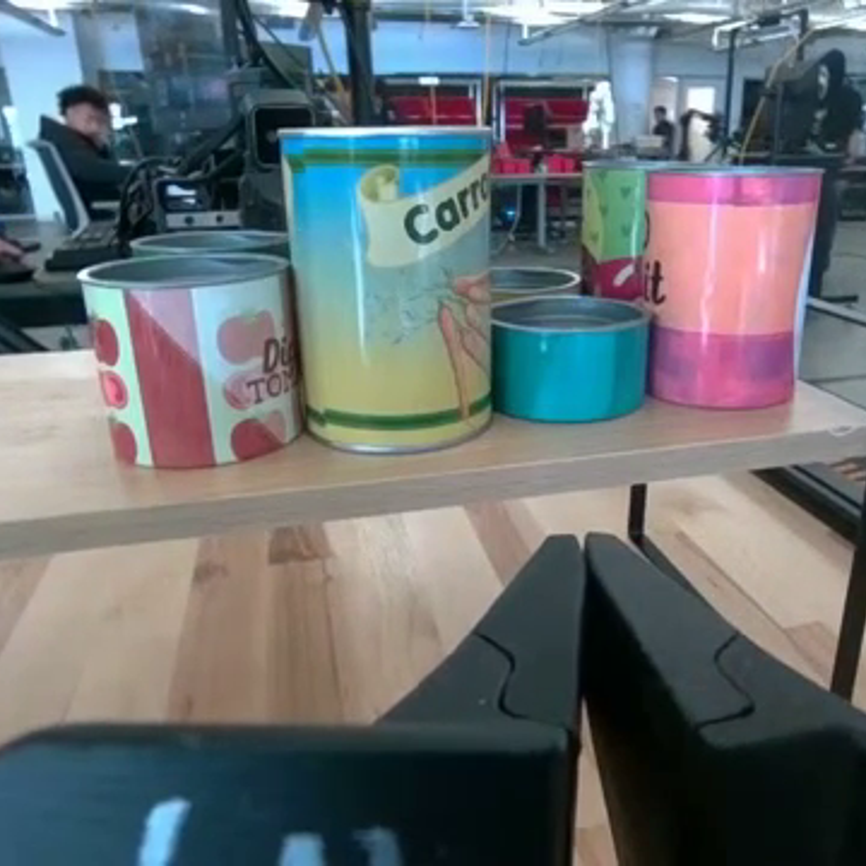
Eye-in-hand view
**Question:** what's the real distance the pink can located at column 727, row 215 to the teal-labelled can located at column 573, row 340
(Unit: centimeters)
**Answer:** approximately 6.7 cm

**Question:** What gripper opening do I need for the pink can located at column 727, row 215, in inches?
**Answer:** approximately 2.2 in

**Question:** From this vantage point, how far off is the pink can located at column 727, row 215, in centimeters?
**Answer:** approximately 26.4 cm

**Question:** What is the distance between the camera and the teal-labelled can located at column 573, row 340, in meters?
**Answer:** approximately 0.266 m

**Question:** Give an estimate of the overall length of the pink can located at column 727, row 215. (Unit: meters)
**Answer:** approximately 0.083 m

